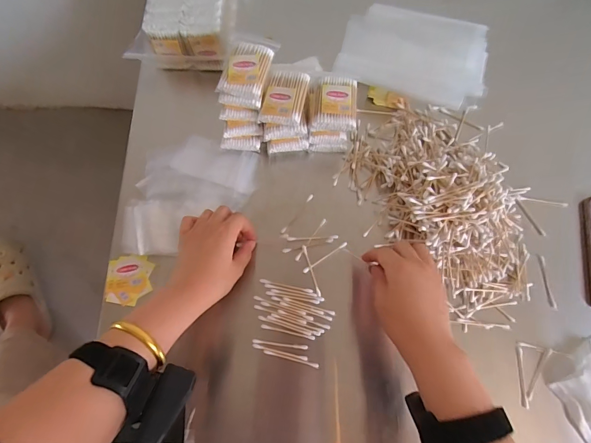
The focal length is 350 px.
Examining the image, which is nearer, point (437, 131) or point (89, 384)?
point (89, 384)

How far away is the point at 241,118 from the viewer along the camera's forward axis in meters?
0.48

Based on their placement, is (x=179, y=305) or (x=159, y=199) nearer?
(x=179, y=305)

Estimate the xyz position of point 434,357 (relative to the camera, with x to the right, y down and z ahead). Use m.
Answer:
(0.125, 0.123, 0.319)

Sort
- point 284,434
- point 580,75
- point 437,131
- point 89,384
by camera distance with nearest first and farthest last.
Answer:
point 89,384 → point 437,131 → point 580,75 → point 284,434

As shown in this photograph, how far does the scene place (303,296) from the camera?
18.58 inches

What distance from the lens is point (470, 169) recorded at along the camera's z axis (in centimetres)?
46.5

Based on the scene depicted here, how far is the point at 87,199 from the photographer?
970 millimetres

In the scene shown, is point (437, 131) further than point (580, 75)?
No

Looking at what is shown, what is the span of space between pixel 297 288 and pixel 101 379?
0.25m

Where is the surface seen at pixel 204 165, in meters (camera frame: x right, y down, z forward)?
(-0.133, -0.082, 0.519)

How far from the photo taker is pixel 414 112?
551 millimetres

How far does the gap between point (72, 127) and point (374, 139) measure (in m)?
0.86

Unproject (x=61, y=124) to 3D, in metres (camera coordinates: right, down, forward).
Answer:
(-0.638, -0.266, 0.965)

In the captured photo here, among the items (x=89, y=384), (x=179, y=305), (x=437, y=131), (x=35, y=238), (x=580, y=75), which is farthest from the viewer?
(x=35, y=238)

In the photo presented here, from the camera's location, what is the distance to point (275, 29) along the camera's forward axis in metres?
0.65

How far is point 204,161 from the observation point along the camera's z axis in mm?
523

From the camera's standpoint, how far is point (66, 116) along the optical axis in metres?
0.97

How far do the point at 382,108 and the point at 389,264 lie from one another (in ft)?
0.94

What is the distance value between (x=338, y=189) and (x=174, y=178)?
238 millimetres

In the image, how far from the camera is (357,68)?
1.735 feet

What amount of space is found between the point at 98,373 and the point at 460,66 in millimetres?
593

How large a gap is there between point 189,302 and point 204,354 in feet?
0.74
